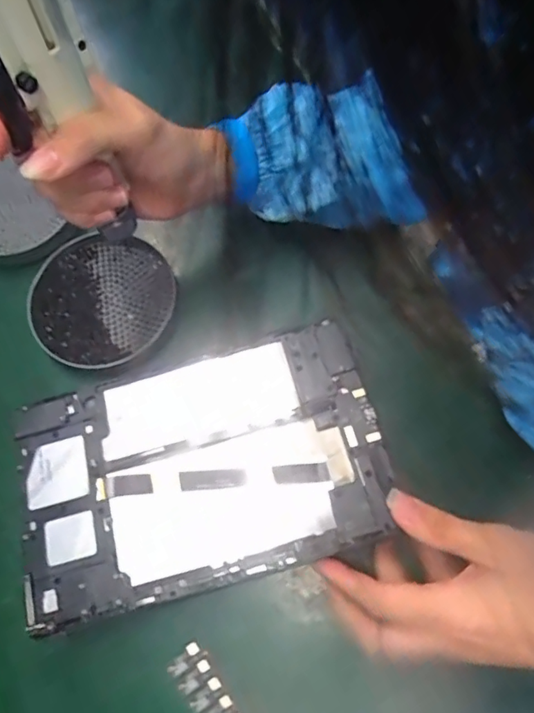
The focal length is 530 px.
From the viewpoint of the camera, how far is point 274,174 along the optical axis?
1.196ft

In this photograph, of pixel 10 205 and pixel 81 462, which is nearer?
pixel 81 462

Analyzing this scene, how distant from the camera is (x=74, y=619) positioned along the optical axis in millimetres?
321

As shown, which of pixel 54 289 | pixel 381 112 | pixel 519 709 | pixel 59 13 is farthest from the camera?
pixel 54 289

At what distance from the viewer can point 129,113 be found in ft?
0.949

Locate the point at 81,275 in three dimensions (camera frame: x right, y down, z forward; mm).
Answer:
(-149, -65, 423)

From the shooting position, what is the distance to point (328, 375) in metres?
0.361

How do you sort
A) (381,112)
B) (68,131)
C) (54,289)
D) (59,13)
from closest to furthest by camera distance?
1. (59,13)
2. (68,131)
3. (381,112)
4. (54,289)

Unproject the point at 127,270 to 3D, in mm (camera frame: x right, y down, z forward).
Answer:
(-112, -69, 425)

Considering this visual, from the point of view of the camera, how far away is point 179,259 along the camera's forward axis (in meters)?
0.423

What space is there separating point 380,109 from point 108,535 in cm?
34.1

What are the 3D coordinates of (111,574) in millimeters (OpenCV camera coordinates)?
(-96, 135, 327)

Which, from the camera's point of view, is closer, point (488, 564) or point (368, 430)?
point (488, 564)

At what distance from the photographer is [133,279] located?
1.386 ft

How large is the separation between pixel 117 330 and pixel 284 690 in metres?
0.272

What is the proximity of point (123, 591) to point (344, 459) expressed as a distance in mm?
158

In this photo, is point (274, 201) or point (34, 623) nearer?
point (34, 623)

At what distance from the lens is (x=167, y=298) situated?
413mm

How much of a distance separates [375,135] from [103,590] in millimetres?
355

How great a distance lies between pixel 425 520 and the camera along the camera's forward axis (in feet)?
0.982

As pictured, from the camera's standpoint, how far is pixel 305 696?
327 mm

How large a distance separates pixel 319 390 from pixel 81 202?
189 millimetres

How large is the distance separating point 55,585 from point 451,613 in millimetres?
234
